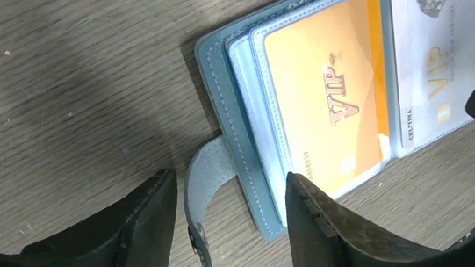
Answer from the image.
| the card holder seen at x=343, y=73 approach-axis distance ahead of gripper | 0.04 m. |
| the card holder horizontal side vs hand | Right. |
